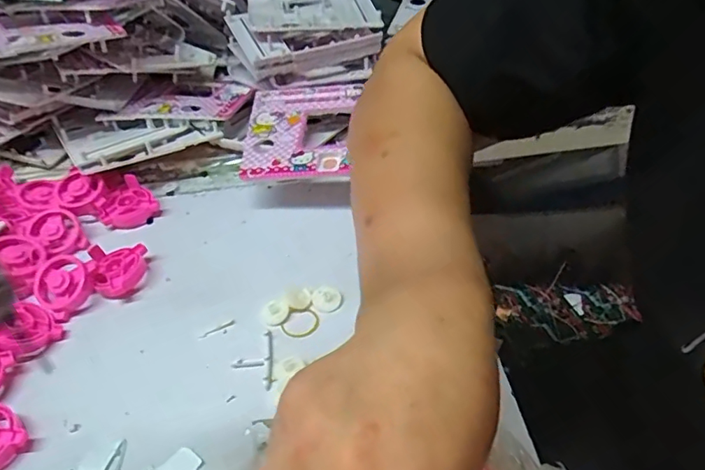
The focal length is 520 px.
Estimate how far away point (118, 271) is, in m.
0.44
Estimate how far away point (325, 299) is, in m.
0.41
